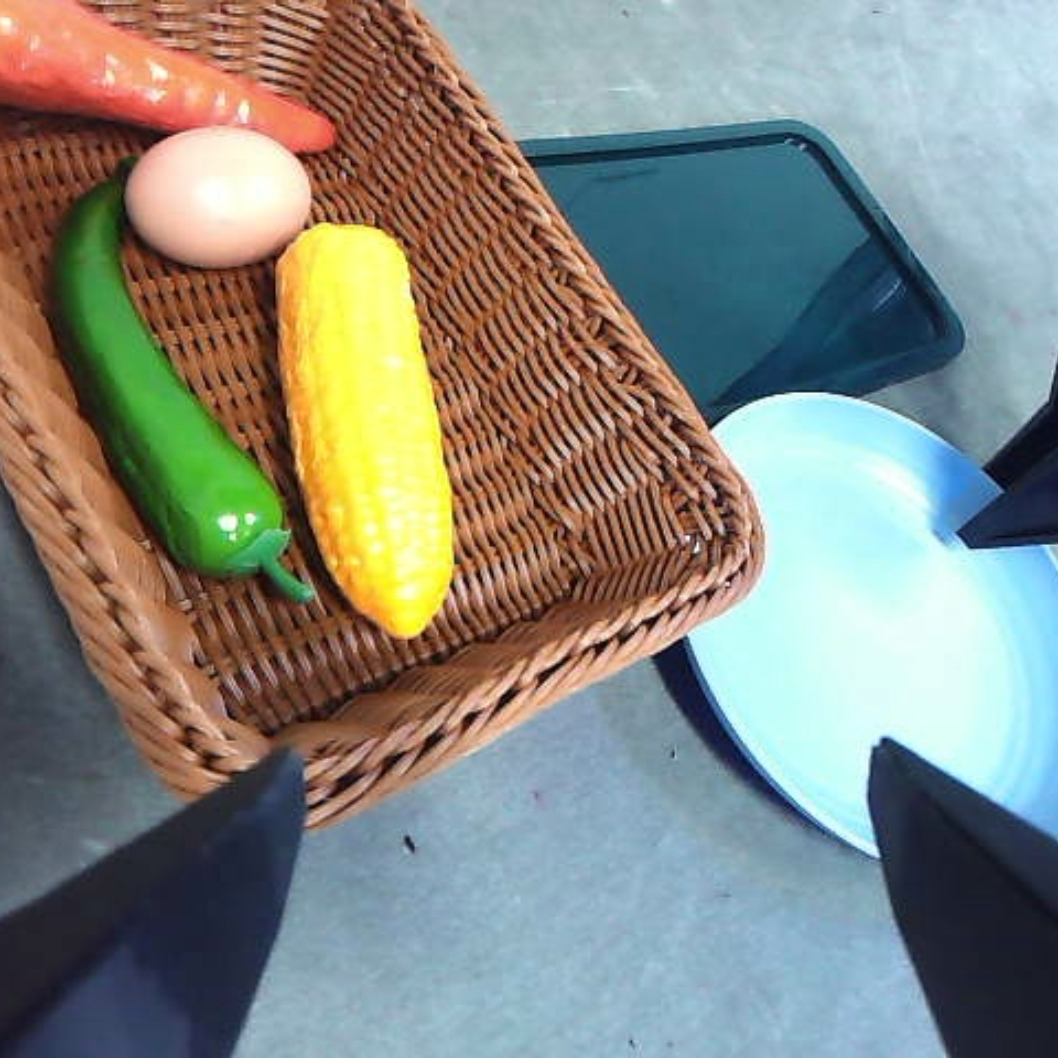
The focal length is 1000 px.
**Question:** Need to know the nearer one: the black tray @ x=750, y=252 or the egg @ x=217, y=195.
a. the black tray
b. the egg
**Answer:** b. the egg

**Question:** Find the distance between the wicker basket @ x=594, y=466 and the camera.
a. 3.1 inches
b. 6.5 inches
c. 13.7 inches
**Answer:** c. 13.7 inches

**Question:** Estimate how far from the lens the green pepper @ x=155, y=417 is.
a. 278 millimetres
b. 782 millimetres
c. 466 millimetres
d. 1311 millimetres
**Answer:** a. 278 millimetres

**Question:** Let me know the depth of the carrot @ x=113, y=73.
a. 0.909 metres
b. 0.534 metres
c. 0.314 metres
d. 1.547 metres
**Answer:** c. 0.314 metres

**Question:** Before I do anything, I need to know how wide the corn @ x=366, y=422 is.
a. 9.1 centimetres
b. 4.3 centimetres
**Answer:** b. 4.3 centimetres

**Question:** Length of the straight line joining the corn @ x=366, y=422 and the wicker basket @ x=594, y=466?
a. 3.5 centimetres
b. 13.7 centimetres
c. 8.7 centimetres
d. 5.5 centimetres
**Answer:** c. 8.7 centimetres

